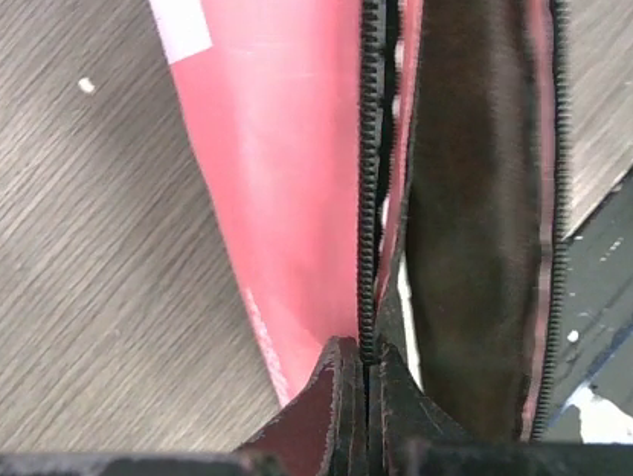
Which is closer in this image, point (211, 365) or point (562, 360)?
point (211, 365)

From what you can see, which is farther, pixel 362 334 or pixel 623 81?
pixel 623 81

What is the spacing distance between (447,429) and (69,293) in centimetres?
18.5

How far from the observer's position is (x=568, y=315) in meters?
0.281

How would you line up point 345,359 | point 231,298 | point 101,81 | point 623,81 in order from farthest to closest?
1. point 623,81
2. point 231,298
3. point 101,81
4. point 345,359

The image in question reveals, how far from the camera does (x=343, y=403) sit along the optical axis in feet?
0.333

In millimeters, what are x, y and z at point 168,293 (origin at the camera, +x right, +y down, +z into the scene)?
(-58, 22, 242)

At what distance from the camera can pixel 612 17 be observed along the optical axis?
0.261m

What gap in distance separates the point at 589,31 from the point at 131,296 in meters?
0.224

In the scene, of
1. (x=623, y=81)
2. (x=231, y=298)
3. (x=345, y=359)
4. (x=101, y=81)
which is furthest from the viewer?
(x=623, y=81)

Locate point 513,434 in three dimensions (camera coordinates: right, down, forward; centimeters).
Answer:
(5.8, 5.8, 16.8)

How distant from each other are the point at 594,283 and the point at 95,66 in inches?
9.27

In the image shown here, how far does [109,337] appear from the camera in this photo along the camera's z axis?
0.787ft

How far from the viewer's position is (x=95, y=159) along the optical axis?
22.9 cm

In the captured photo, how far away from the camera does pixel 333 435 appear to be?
0.286 ft

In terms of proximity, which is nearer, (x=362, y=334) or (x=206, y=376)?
(x=362, y=334)

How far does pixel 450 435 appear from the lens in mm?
85

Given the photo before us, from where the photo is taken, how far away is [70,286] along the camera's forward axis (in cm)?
23.4

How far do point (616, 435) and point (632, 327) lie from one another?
6.0cm

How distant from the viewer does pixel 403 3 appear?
124 millimetres

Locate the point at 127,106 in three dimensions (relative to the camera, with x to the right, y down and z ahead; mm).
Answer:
(-68, -47, 228)

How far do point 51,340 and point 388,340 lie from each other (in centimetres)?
15.0

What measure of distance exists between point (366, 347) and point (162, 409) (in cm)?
14.6
